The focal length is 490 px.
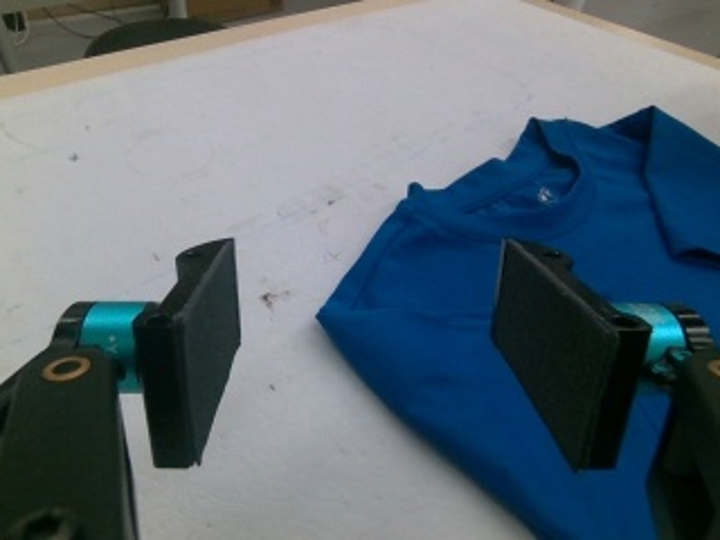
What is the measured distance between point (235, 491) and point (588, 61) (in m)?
0.463

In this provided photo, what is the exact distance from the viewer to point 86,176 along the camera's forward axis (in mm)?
257

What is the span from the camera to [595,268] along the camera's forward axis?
24.9 cm

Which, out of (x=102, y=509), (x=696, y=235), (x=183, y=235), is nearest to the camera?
(x=102, y=509)

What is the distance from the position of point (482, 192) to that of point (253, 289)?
143 mm

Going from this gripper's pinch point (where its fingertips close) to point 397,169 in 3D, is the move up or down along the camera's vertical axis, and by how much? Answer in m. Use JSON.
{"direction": "up", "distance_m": 0.062}

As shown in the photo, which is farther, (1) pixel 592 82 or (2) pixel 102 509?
(1) pixel 592 82

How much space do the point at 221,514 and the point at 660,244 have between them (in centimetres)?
25.2

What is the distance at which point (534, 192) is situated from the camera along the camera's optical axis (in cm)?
28.5

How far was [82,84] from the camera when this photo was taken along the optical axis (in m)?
0.328

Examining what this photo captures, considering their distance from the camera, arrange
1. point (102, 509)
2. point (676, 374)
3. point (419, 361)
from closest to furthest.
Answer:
point (102, 509)
point (676, 374)
point (419, 361)

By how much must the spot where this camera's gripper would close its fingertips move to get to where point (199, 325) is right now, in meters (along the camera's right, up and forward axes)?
(-0.028, -0.007, -0.034)

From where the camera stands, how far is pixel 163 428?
0.074 m

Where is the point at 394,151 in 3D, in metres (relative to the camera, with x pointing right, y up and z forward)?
(0.021, 0.074, 0.309)

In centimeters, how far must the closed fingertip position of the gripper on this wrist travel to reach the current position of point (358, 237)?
13.8

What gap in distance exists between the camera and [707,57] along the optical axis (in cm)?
49.9

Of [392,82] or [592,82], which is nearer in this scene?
[392,82]

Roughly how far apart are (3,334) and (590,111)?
39.8cm

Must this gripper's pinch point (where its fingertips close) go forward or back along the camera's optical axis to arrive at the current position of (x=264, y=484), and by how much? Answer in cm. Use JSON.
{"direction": "forward", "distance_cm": 4.5}

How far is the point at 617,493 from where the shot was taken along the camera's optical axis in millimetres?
165

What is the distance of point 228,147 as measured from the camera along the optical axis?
291 mm

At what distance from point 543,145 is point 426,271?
150mm

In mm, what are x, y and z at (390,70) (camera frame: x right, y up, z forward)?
(24, 159, 393)

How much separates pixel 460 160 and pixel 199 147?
0.160 meters

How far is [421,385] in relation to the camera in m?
0.183

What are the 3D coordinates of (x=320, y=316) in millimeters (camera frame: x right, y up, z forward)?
(-16, -18, 195)

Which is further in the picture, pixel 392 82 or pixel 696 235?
pixel 392 82
